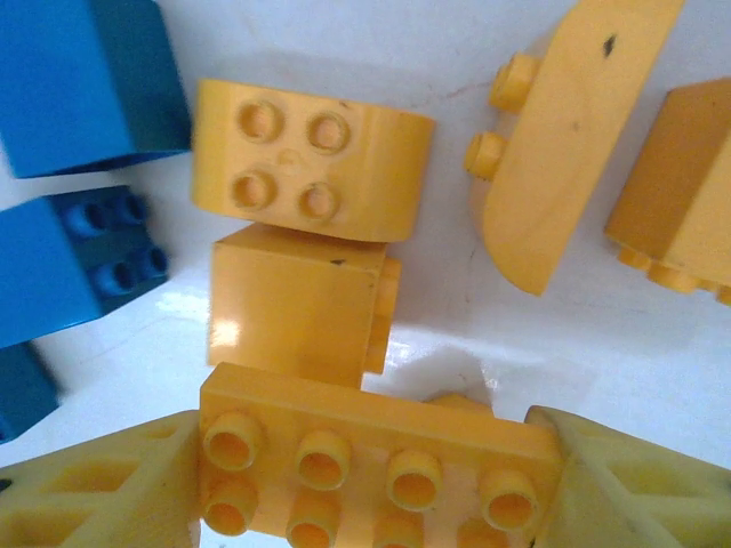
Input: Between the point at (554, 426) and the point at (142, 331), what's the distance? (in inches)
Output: 5 inches
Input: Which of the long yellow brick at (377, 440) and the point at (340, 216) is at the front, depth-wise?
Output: the long yellow brick at (377, 440)
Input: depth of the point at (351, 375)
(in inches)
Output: 4 inches
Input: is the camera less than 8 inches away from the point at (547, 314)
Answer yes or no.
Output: yes
